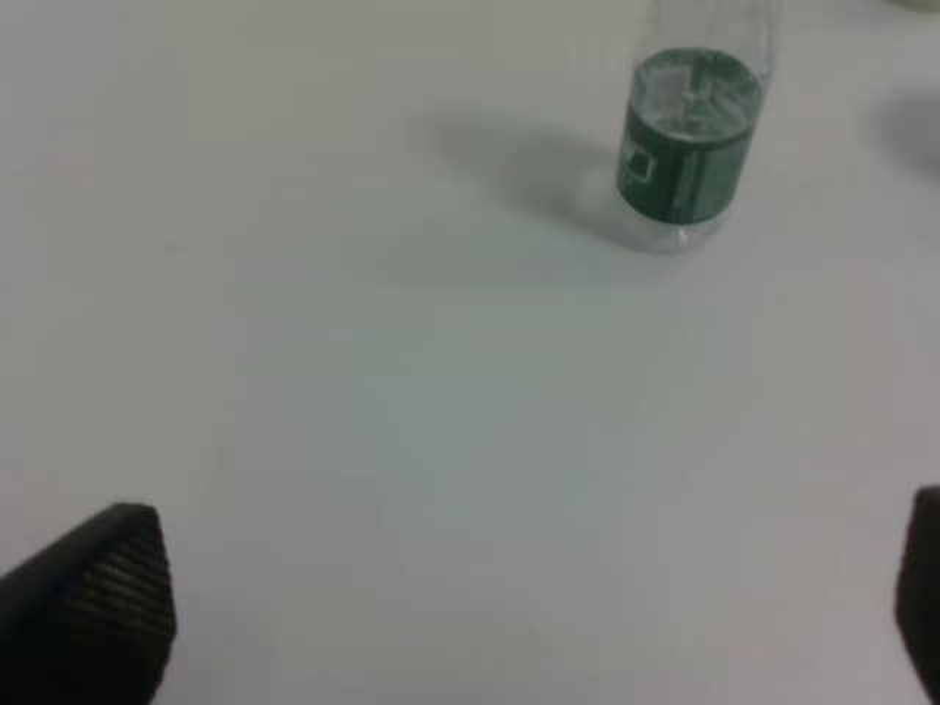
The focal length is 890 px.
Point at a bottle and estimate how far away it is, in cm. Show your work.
Pixel: (702, 59)
Opposite edges: (627, 112), (752, 132)
Size in the image = √((752 − 627)² + (132 − 112)²) = 127 px
Real size ≈ 5.2 cm
Distance = focal length × real size ÷ size in the image = 890 × 5.2 ÷ 127 = 36.4 cm
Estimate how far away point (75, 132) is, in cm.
46.6
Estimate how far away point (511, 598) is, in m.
0.32
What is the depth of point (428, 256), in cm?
41.6
